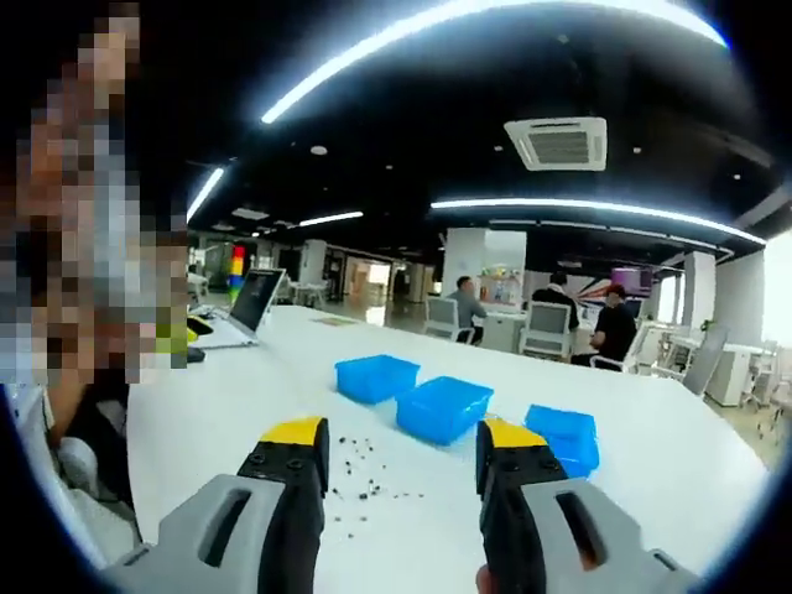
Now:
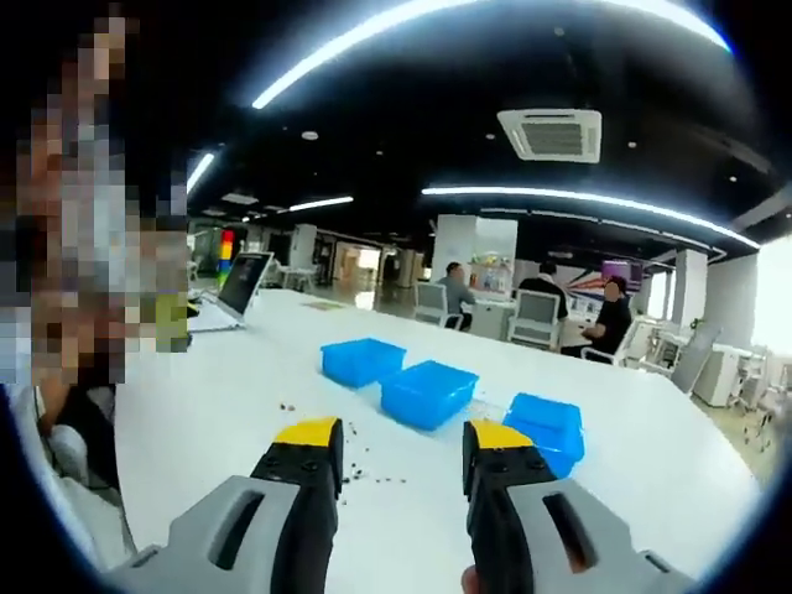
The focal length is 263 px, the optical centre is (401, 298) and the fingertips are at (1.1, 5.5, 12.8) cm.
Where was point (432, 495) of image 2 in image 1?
[448, 510]
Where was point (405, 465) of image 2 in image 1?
[422, 481]
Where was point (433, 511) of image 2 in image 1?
[448, 526]
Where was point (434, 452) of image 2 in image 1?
[450, 467]
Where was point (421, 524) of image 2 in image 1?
[438, 537]
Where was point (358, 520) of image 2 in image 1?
[374, 533]
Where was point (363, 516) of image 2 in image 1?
[379, 530]
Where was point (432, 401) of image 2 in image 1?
[447, 416]
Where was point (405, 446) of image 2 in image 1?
[422, 462]
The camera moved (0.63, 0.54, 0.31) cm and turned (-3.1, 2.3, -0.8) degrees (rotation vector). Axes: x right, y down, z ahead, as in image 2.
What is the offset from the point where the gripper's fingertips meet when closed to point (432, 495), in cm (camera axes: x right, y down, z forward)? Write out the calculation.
Match in image 1: (448, 510)
Lens distortion: too large to triangulate
Depth ≈ 22.7 cm
Right of the camera ≈ 3.4 cm
Down from the camera ≈ 21.6 cm
Offset = (right, down, depth) - fingertips = (3.4, 21.6, 22.7) - (1.1, 5.5, 12.8) = (2.3, 16.1, 9.9) cm
Between the fingers? no
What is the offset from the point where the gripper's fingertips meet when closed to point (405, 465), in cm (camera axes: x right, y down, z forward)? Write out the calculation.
Match in image 1: (422, 481)
Lens distortion: too large to triangulate
Depth ≈ 27.8 cm
Right of the camera ≈ 0.5 cm
Down from the camera ≈ 20.7 cm
Offset = (right, down, depth) - fingertips = (0.5, 20.7, 27.8) - (1.1, 5.5, 12.8) = (-0.6, 15.2, 15.0) cm
Between the fingers? no
